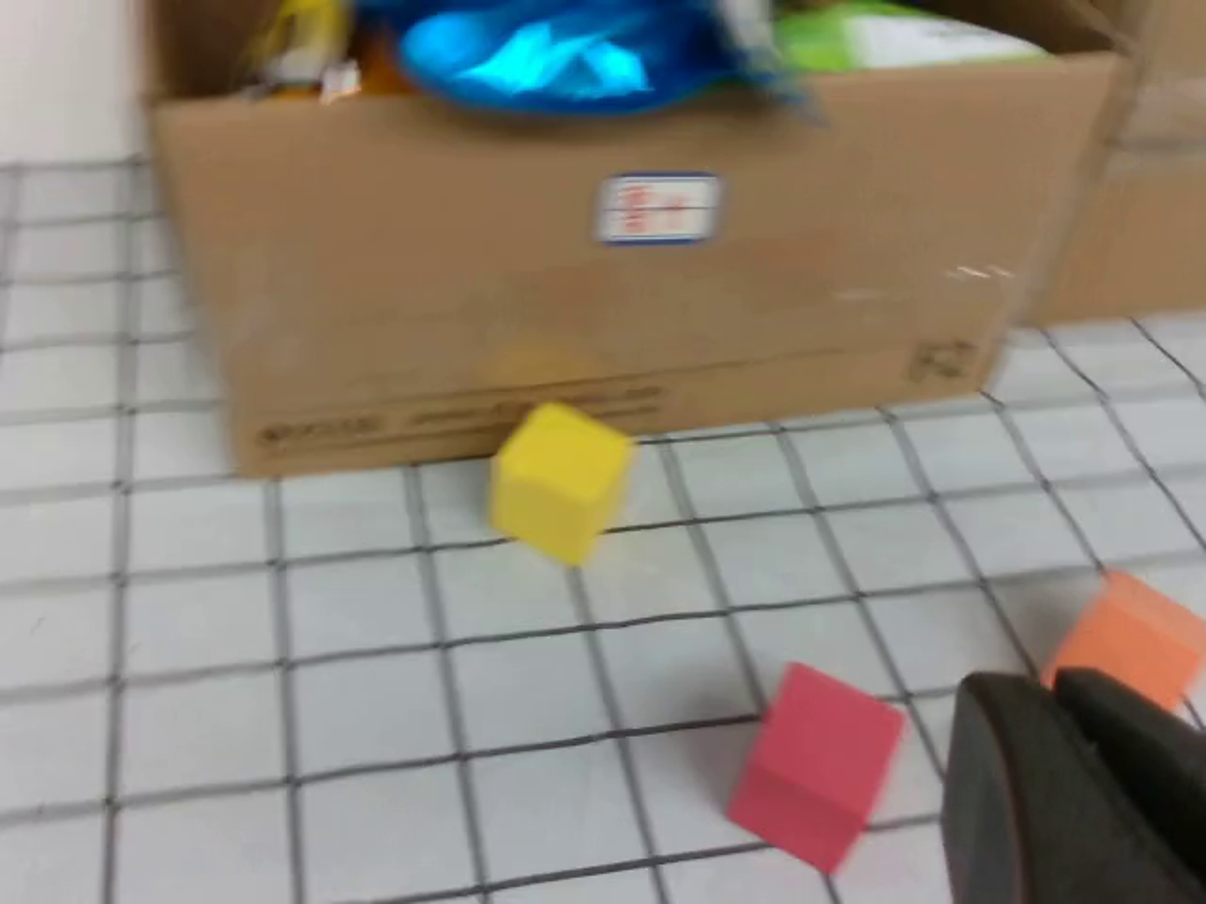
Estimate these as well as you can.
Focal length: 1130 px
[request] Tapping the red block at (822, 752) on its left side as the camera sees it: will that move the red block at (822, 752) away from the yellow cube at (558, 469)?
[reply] yes
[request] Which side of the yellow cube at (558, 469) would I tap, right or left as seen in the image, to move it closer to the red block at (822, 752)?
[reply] left
